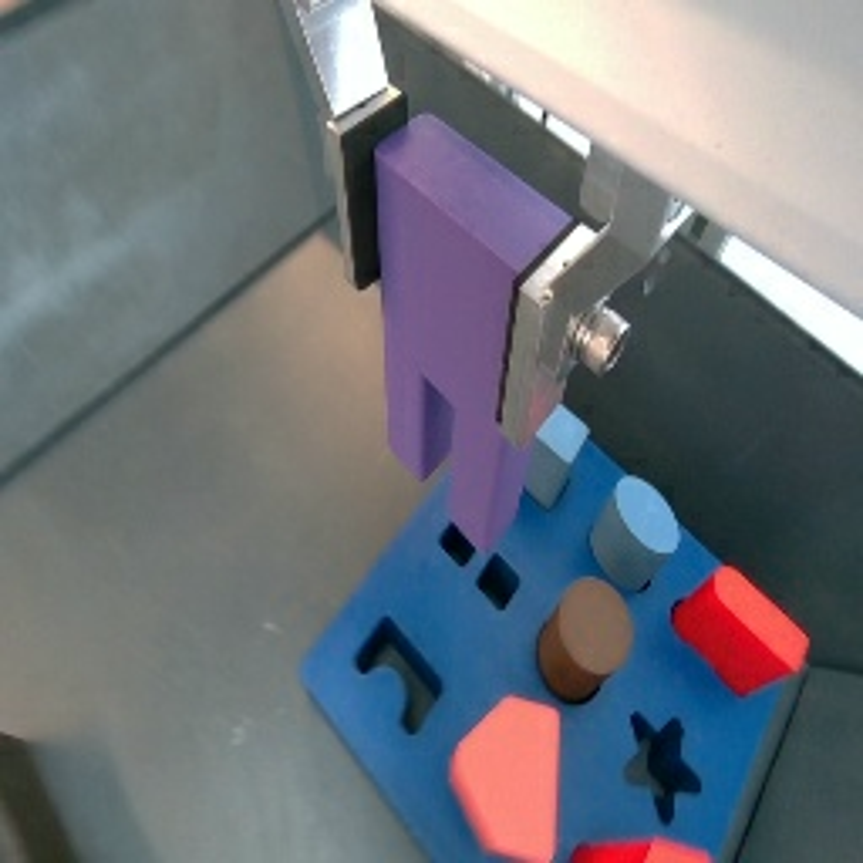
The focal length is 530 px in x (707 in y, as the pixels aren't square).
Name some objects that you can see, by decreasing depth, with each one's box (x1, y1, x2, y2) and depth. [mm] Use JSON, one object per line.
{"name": "light blue block", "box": [526, 405, 590, 509], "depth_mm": 332}
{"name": "blue puzzle board", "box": [300, 442, 799, 863], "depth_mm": 328}
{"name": "light blue block", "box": [590, 475, 681, 590], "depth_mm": 309}
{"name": "red block", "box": [671, 566, 809, 694], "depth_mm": 299}
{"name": "brown cylinder", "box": [536, 576, 634, 705], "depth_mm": 285}
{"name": "red block", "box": [448, 698, 560, 863], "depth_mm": 255}

